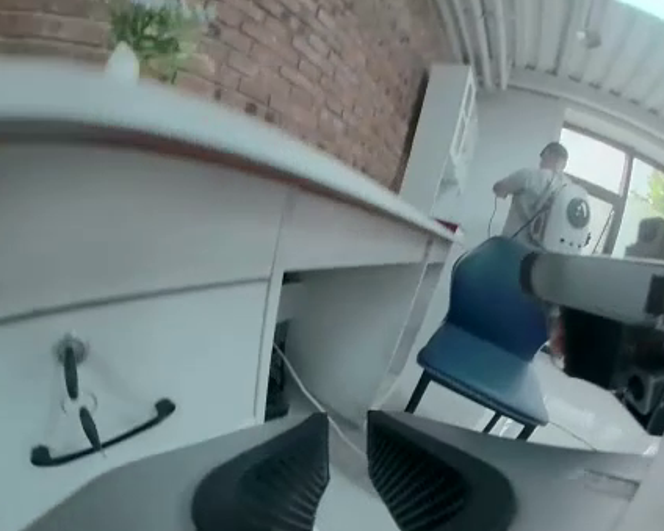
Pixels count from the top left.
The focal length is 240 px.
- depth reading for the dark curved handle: 118 mm
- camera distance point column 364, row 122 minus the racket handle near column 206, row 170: no racket handle visible
